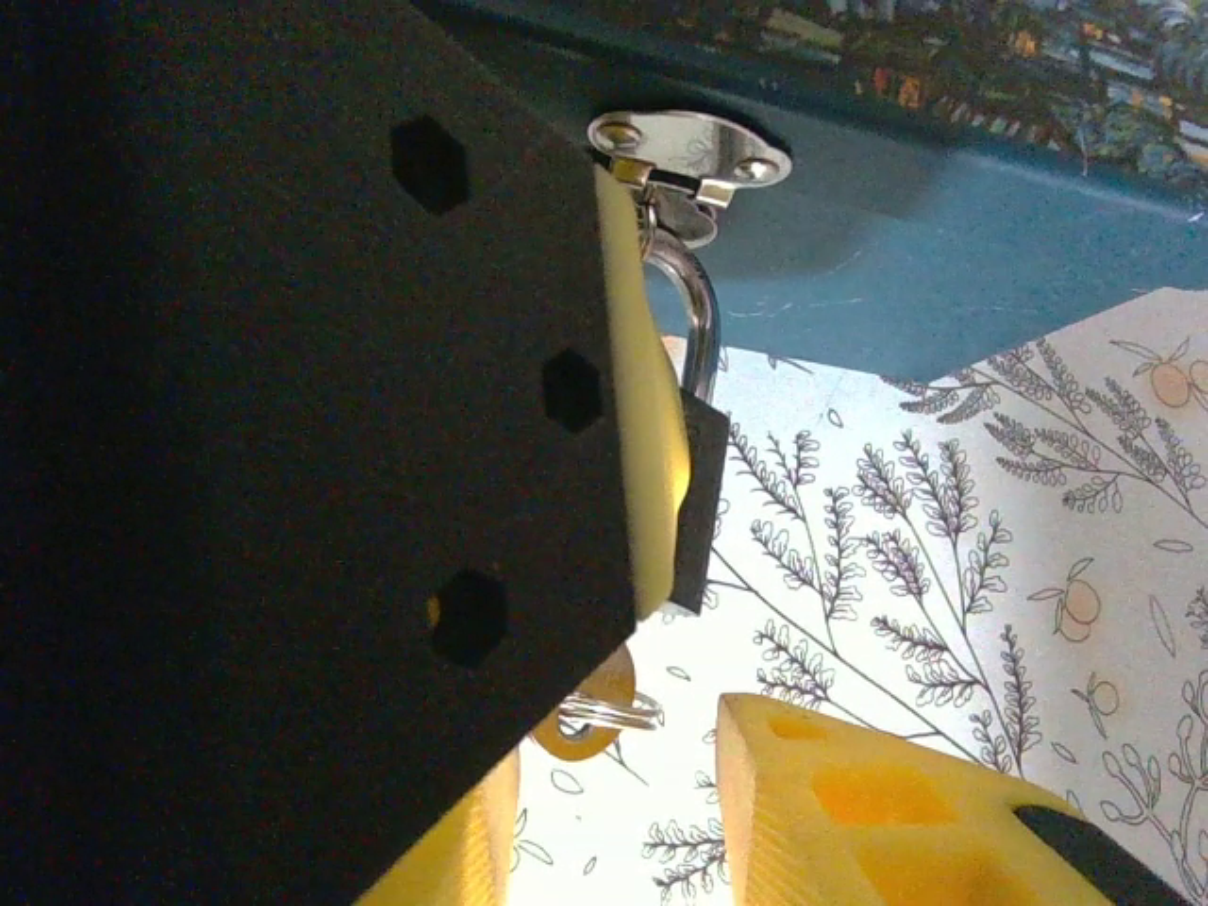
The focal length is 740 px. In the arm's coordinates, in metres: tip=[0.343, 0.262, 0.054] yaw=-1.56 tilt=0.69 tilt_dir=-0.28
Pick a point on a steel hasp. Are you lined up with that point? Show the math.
Steel hasp: pixel (689, 151)
Spot straight below the gripper: (566, 700)
Gap right in the image ≈ 0.002 m
Gap up in the image ≈ 0.063 m
Image right, in the arm's axes = (cos(yaw), sin(yaw)) = (cos(-1.56), sin(-1.56)) = (0.011, -1.000)
Image up, in the arm's axes = (-sin(yaw), cos(yaw)) = (1.000, 0.011)
Move = gap right × image right + gap up × image up = 0.002 × (0.011, -1.000) + 0.063 × (1.000, 0.011) = (0.063, -0.001) m
Goal = tip + move = (0.343, 0.262) + (0.063, -0.001) = (0.406, 0.261) m
Distance to move = √(0.063² + (-0.001)²) = 0.063 m
Lined up (within 0.02 m)? 0.063 ≥ 0.02, so no
